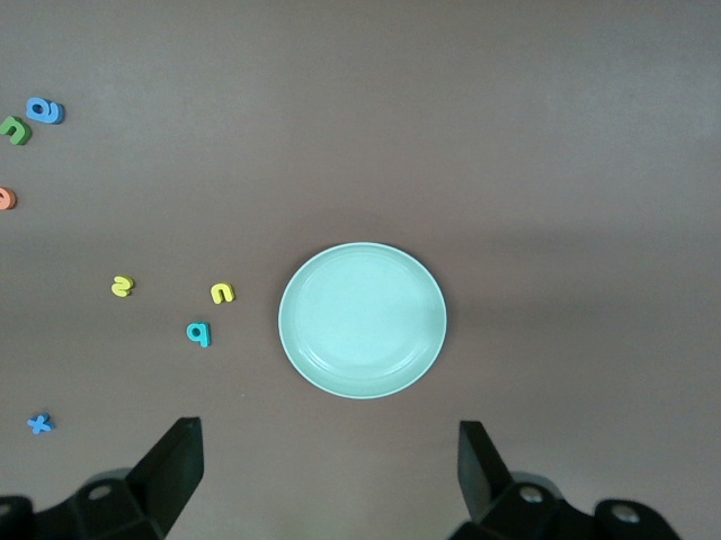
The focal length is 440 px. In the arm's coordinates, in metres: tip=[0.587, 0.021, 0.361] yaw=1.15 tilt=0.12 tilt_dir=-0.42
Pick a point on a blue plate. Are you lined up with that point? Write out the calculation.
Blue plate: pixel (362, 317)
Going straight down, the gripper lands at: (350, 251)
Offset right in the picture ≈ 0.013 m
Offset up in the picture ≈ -0.084 m
Picture right, in the arm's axes = (cos(yaw), sin(yaw)) = (cos(1.15), sin(1.15)) = (0.408, 0.913)
Picture up, in the arm's axes = (-sin(yaw), cos(yaw)) = (-0.913, 0.408)
Move = offset right × picture right + offset up × picture up = 0.013 × (0.408, 0.913) + (-0.084) × (-0.913, 0.408) = (0.082, -0.022) m
Target = tip + move = (0.587, 0.021) + (0.082, -0.022) = (0.669, -0.001) m
Length of the move = √(0.082² + (-0.022)²) = 0.085 m
Lined up (within 0.02 m)? 0.085 ≥ 0.02, so no
